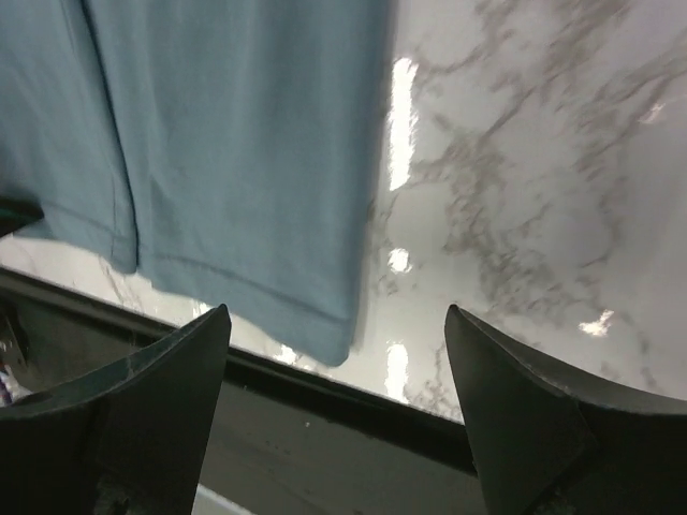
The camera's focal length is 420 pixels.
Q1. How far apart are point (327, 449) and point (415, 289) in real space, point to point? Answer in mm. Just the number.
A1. 120

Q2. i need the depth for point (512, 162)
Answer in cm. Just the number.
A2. 13.6

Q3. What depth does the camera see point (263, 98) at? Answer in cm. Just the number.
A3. 17.0

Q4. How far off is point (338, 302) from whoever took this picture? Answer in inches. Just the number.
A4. 7.4

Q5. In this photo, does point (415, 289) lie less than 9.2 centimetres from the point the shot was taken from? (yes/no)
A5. no

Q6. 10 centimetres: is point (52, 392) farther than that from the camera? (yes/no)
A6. no

